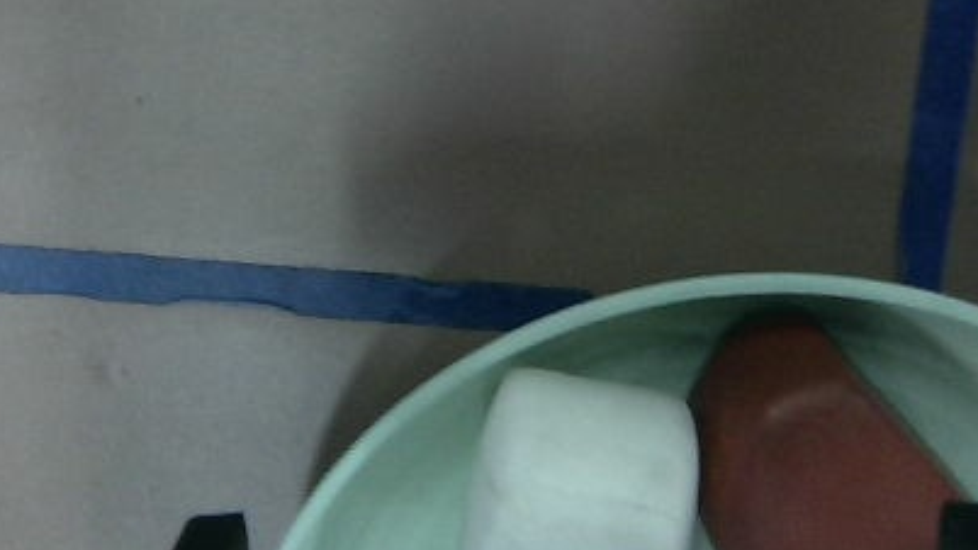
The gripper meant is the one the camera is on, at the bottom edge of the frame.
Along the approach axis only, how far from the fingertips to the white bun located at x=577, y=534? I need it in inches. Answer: 0.8
